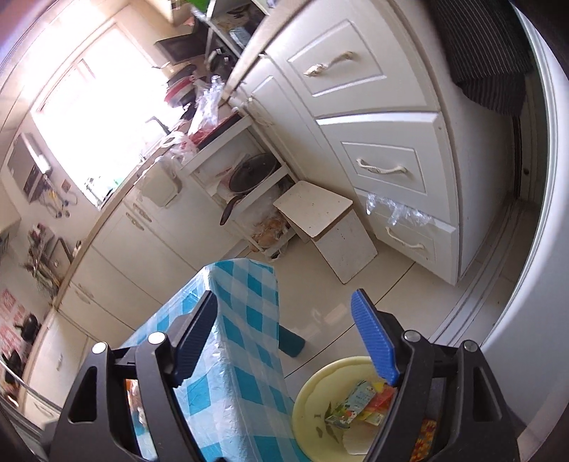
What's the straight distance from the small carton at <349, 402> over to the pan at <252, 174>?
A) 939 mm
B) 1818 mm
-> A
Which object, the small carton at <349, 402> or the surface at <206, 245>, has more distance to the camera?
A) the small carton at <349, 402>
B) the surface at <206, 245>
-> B
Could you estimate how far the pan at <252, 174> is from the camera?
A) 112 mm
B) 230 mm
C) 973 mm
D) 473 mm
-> C
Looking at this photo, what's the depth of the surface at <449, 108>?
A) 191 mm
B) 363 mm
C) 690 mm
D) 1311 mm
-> A
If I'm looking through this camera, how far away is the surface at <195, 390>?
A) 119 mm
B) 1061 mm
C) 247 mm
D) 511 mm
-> C
